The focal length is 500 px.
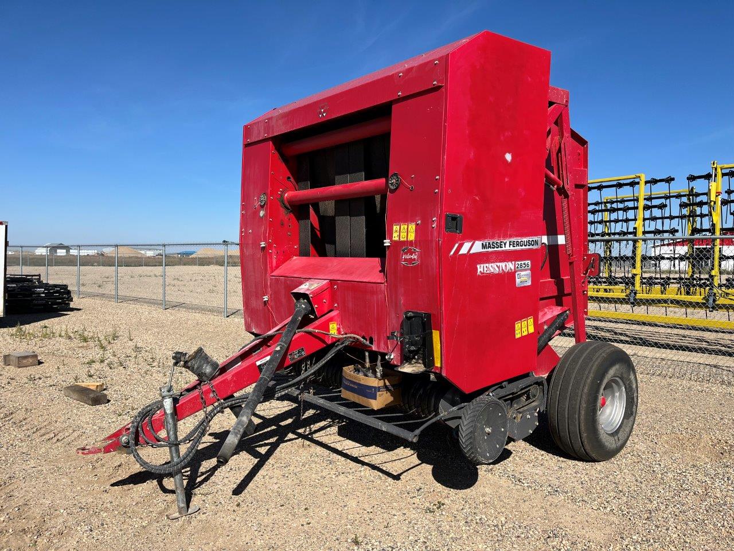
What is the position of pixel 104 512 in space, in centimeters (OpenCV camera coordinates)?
(-169, 153, 323)

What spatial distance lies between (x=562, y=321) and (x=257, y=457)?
9.31 feet

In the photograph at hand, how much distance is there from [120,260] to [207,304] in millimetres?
35783

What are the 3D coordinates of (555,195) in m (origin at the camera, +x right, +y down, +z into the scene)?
(1.64, -0.69, 4.36)

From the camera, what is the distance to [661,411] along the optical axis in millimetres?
5367

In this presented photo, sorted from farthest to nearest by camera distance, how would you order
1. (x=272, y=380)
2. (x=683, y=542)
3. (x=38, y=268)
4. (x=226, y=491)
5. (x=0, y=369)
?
1. (x=38, y=268)
2. (x=0, y=369)
3. (x=272, y=380)
4. (x=226, y=491)
5. (x=683, y=542)

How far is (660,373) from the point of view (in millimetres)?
6941

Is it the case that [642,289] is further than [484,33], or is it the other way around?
[642,289]

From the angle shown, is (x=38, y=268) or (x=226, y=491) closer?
(x=226, y=491)

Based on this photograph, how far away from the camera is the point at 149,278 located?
29078 mm

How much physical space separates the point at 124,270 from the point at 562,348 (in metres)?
35.2

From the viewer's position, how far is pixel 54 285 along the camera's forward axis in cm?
1348

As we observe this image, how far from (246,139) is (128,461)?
289cm

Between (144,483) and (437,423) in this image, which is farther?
(437,423)

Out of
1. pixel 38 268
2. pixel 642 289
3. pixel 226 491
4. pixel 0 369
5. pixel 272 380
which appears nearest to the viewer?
pixel 226 491

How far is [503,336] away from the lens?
137 inches

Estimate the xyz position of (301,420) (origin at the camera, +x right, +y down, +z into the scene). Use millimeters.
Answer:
(-654, 1454, 5039)

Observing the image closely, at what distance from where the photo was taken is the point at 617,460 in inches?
162

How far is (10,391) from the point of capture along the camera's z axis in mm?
5871

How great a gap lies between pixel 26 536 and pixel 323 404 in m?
1.94

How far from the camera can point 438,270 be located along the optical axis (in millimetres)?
3062

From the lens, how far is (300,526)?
10.2 ft

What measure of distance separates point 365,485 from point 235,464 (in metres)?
1.11
